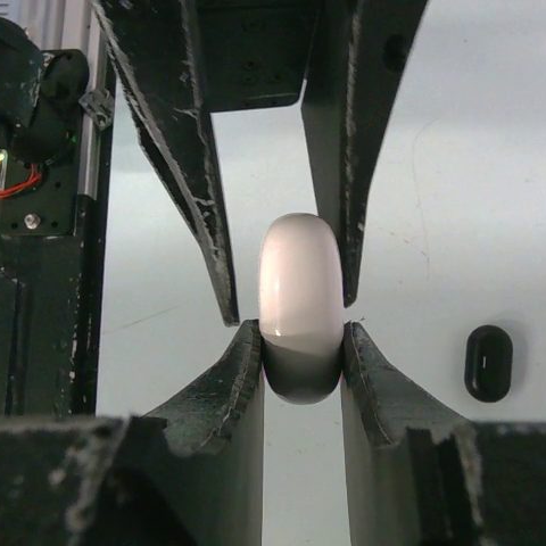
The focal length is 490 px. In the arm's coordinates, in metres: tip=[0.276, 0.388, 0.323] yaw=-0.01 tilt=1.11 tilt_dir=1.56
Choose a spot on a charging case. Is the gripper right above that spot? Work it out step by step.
Charging case: at (300, 298)
Where the gripper would land: (307, 331)
Error right in the picture: about -0.001 m
Error up in the picture: about 0.005 m
Picture right, in the arm's axes = (cos(yaw), sin(yaw)) = (cos(-0.01), sin(-0.01)) = (1.000, -0.010)
Picture up, in the arm's axes = (-sin(yaw), cos(yaw)) = (0.010, 1.000)
Move = error right * picture right + error up * picture up = -0.001 * (1.000, -0.010) + 0.005 * (0.010, 1.000) = (-0.001, 0.005) m
Goal = tip + move = (0.276, 0.388) + (-0.001, 0.005) = (0.275, 0.393) m
Distance to move = sqrt((-0.001)^2 + 0.005^2) = 0.005 m
Lined up (within 0.02 m)? 0.005 < 0.02, so yes
